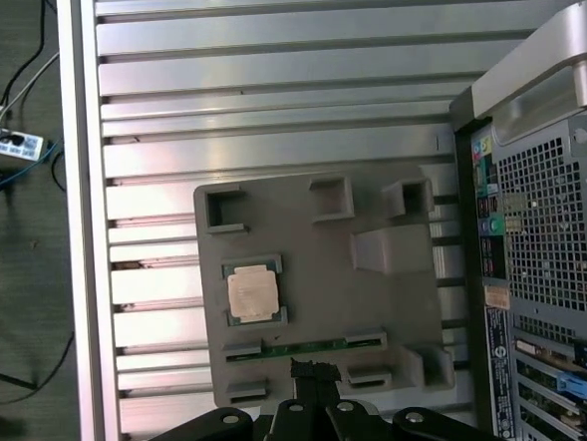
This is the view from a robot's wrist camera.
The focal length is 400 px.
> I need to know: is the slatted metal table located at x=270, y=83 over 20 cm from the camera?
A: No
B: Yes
B
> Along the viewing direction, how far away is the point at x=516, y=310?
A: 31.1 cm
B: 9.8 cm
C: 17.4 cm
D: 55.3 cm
A
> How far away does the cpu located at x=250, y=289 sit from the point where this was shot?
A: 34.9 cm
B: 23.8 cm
A
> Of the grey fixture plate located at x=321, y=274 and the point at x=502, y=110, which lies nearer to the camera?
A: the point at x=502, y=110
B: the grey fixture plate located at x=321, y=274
A
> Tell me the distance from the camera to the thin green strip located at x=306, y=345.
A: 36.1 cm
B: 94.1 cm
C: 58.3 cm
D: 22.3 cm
A
